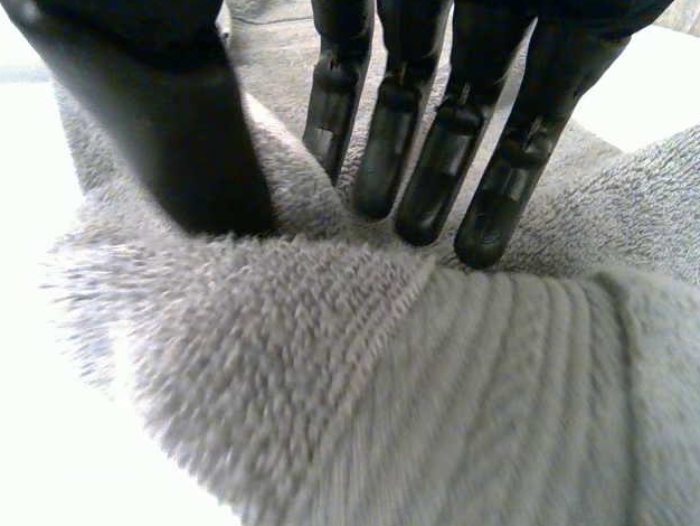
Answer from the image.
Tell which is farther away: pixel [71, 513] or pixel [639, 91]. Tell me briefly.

Pixel [639, 91] is farther.

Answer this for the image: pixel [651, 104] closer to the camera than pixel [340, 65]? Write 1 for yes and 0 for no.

0

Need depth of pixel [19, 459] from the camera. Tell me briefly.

The camera is 125 millimeters from pixel [19, 459].

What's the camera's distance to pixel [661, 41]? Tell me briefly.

Close to 467 millimeters.

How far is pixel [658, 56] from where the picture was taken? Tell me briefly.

That's 430 millimeters.

